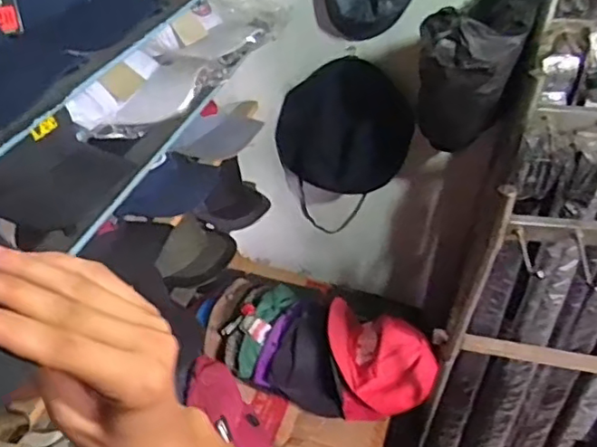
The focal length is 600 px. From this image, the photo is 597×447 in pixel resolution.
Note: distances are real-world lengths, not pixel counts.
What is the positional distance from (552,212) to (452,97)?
22.1 centimetres

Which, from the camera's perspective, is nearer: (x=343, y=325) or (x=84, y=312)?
(x=84, y=312)

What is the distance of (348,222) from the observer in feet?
4.537

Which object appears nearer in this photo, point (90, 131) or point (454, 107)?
point (90, 131)

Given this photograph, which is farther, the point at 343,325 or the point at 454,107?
the point at 343,325

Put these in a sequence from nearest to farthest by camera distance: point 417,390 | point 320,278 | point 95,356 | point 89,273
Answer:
point 95,356, point 89,273, point 417,390, point 320,278

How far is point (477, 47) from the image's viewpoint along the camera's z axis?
84.7 cm

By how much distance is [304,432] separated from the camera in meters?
1.126

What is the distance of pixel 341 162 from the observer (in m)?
1.244

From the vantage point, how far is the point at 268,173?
1.358 meters

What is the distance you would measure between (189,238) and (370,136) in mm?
402

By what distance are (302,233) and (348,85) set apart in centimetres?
40.4

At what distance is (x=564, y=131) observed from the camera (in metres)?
0.850

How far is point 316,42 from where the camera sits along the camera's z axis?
3.801 feet

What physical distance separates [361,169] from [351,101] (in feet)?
0.515

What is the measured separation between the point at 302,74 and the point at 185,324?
1.752ft

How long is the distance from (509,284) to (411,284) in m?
0.469

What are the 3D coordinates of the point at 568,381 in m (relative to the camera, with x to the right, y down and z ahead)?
(0.446, 0.265, 1.088)

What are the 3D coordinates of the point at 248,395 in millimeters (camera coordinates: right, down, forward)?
(-99, 331, 1154)

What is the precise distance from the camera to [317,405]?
45.70 inches

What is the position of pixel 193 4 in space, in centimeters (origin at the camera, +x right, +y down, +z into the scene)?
(-17.0, -35.2, 94.4)

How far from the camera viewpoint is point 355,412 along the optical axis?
1.153 metres

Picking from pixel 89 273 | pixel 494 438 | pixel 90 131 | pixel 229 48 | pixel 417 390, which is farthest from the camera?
pixel 494 438
